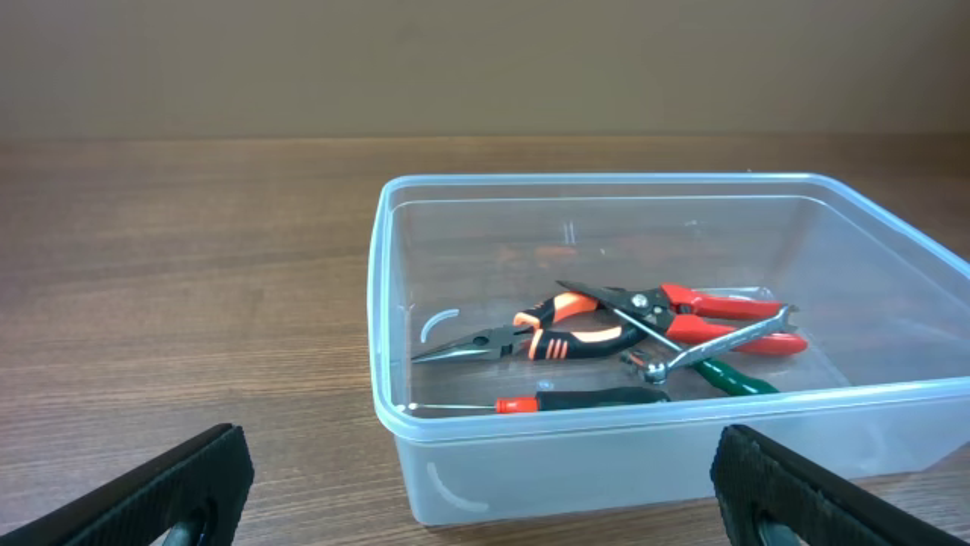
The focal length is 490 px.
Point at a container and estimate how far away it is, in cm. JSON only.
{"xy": [749, 235], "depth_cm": 36.0}
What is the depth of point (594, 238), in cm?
34.1
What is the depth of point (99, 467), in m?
0.247
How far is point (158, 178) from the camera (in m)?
0.481
